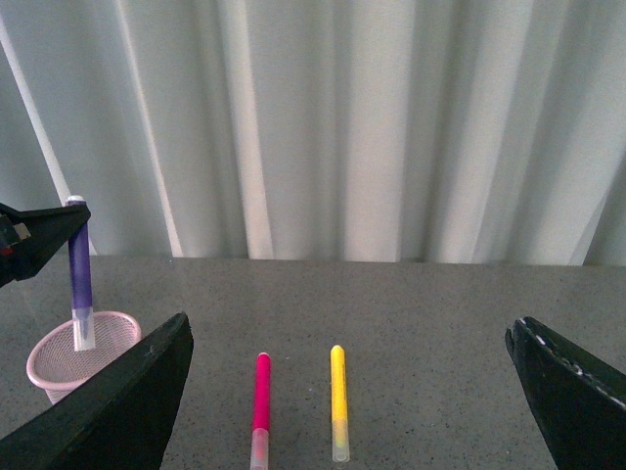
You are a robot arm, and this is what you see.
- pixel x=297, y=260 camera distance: 26 in
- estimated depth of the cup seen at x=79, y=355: 14 in
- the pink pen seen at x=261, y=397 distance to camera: 16 in
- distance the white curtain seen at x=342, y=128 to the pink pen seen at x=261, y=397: 15 in
